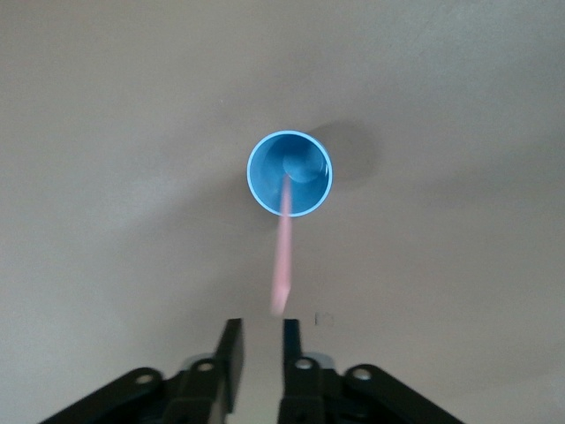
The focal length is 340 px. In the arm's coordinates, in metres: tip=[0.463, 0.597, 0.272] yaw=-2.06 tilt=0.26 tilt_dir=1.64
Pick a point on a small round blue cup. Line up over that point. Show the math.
Small round blue cup: at (295, 154)
Going straight down, the gripper lands at: (321, 208)
Offset right in the image ≈ -0.032 m
Offset up in the image ≈ 0.066 m
Image right, in the arm's axes = (cos(yaw), sin(yaw)) = (cos(-2.06), sin(-2.06)) = (-0.470, -0.883)
Image up, in the arm's axes = (-sin(yaw), cos(yaw)) = (0.883, -0.470)
Move = offset right · image right + offset up · image up = -0.032 · (-0.470, -0.883) + 0.066 · (0.883, -0.470) = (0.073, -0.003) m
Goal = tip + move = (0.463, 0.597) + (0.073, -0.003) = (0.536, 0.594) m
Length of the move = √(0.073² + (-0.003)²) = 0.073 m
Lined up before moving (within 0.02 m)? 0.073 ≥ 0.02, so no
